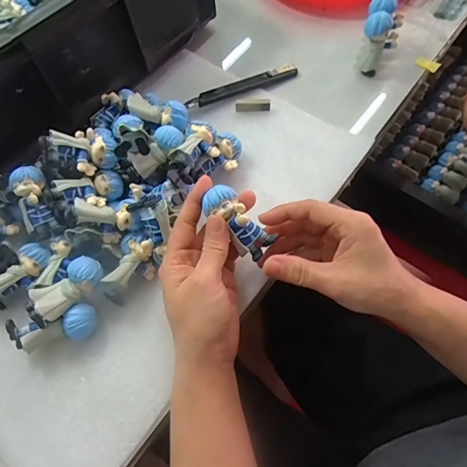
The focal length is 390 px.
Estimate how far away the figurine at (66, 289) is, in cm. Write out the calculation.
Edge pixels: (29, 315), (101, 265)
Physical size across the view: about 6.9 cm
Size in pixels = sqrt((101 - 29)^2 + (315 - 265)^2) = 88 px
Depth = focal length * physical size / size in pixels = 390 * 6.9 / 88 = 30.6 cm
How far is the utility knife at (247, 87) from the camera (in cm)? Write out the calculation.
Edge pixels: (185, 106), (297, 69)
Physical size across the view: about 13.0 cm
Size in pixels = sqrt((297 - 185)^2 + (106 - 69)^2) = 118 px
Depth = focal length * physical size / size in pixels = 390 * 13.0 / 118 = 43.0 cm
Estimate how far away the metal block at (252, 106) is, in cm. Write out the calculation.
Edge pixels: (235, 106), (270, 104)
Physical size across the view: about 3.8 cm
Size in pixels = sqrt((270 - 235)^2 + (106 - 104)^2) = 35 px
Depth = focal length * physical size / size in pixels = 390 * 3.8 / 35 = 42.3 cm
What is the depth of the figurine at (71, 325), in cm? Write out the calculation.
Edge pixels: (9, 337), (97, 317)
Physical size across the view: about 7.2 cm
Size in pixels = sqrt((97 - 9)^2 + (337 - 317)^2) = 90 px
Depth = focal length * physical size / size in pixels = 390 * 7.2 / 90 = 31.2 cm
